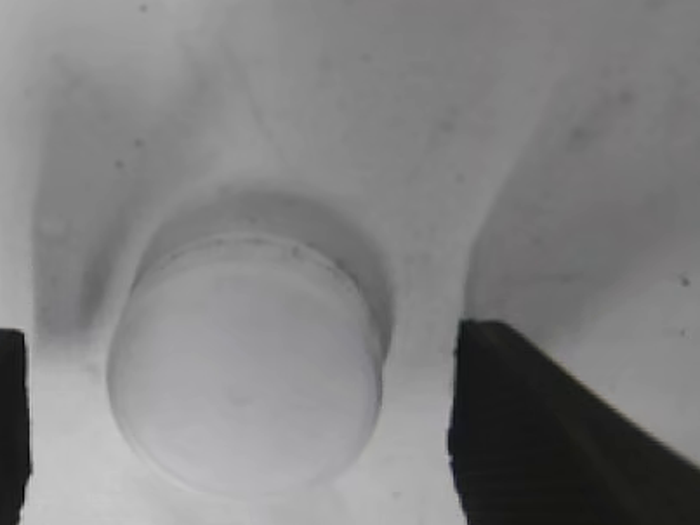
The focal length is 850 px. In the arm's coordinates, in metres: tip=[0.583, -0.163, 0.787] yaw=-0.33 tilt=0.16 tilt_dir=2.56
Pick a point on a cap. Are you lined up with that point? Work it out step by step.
Cap: pixel (244, 372)
Spot straight below the gripper: (242, 389)
Offset right in the picture ≈ 0.001 m
Offset up in the picture ≈ 0.004 m
Picture right, in the arm's axes = (cos(yaw), sin(yaw)) = (cos(-0.33), sin(-0.33)) = (0.946, -0.324)
Picture up, in the arm's axes = (-sin(yaw), cos(yaw)) = (0.324, 0.946)
Move = offset right × picture right + offset up × picture up = 0.001 × (0.946, -0.324) + 0.004 × (0.324, 0.946) = (0.002, 0.003) m
New position = tip + move = (0.583, -0.163) + (0.002, 0.003) = (0.585, -0.160) m
Distance to move = √(0.002² + 0.003²) = 0.004 m
Lined up (within 0.02 m)? 0.004 < 0.02, so yes
